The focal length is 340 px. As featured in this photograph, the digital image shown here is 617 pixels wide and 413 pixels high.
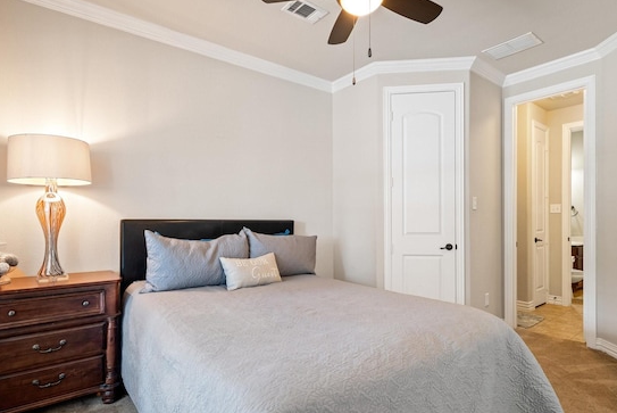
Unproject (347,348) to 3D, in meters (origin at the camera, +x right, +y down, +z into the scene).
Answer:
(0.14, 0.52, 1.25)

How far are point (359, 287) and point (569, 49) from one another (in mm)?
2824

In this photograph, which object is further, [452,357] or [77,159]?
[77,159]

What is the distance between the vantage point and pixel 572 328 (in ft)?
12.0

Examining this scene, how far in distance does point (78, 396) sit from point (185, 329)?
1.10 meters

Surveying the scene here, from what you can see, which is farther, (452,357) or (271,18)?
(271,18)

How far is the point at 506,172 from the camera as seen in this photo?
12.1 feet

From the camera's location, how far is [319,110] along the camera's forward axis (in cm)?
379

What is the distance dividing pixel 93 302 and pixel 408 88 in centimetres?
314

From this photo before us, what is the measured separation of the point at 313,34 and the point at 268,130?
36.8 inches

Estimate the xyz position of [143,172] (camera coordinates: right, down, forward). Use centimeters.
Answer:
(-127, -26, 262)

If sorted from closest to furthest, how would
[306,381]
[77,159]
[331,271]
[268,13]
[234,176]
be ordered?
[306,381]
[77,159]
[268,13]
[234,176]
[331,271]

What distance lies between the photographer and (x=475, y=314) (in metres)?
1.69

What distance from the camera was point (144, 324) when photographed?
1.77 metres

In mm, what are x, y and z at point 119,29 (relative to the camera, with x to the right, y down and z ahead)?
(-1409, -1316, 2570)

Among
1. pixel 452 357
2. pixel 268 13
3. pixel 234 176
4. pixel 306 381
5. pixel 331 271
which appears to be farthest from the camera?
pixel 331 271

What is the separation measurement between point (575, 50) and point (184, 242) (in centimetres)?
367

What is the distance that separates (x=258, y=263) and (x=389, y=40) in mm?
2129

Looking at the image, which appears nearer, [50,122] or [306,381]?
[306,381]

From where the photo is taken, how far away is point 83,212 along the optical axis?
7.70ft

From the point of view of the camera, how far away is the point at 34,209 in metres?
2.18

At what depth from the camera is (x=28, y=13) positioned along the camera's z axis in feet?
7.33

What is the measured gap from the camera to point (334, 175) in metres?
3.85
